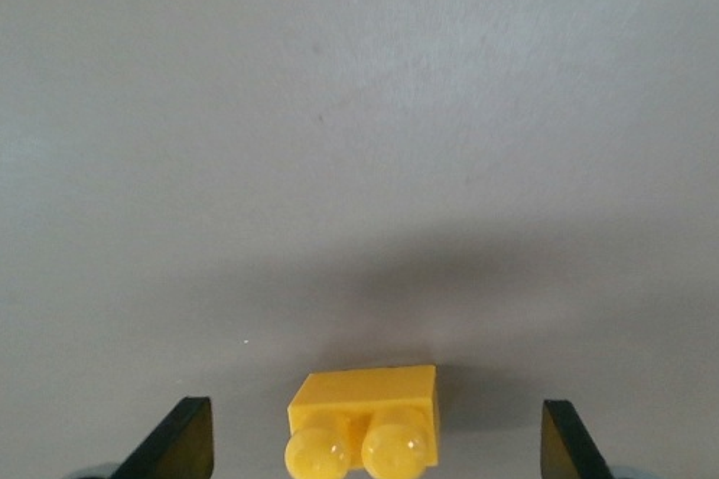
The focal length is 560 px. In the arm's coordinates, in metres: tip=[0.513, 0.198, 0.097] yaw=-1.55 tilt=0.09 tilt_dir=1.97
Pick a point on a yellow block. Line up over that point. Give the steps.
Yellow block: at (370, 419)
Going straight down, the gripper lands at: (411, 304)
Gap right in the picture ≈ -0.015 m
Gap up in the picture ≈ -0.038 m
Picture right, in the arm's axes = (cos(yaw), sin(yaw)) = (cos(-1.55), sin(-1.55)) = (0.021, -1.000)
Picture up, in the arm's axes = (-sin(yaw), cos(yaw)) = (1.000, 0.021)
Move = gap right * picture right + gap up * picture up = -0.015 * (0.021, -1.000) + (-0.038) * (1.000, 0.021) = (-0.038, 0.014) m
Target = tip + move = (0.513, 0.198) + (-0.038, 0.014) = (0.475, 0.212) m
Distance to move = sqrt((-0.038)^2 + 0.014^2) = 0.040 m
Lined up to begin with (within 0.02 m)? 0.040 >= 0.02, so no
